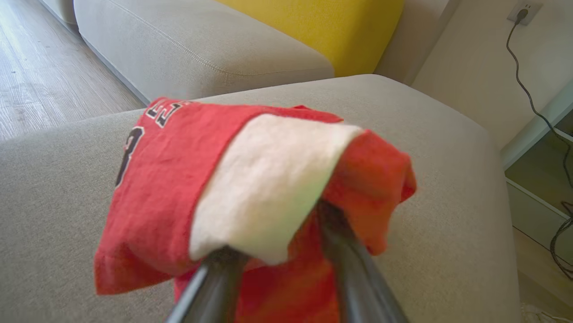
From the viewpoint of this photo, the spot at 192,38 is 0.541 m away.
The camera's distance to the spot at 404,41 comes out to 0.866 m.
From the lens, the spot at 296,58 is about 0.593 m away.
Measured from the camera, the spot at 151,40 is 0.594 m away.
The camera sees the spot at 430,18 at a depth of 0.793 m.
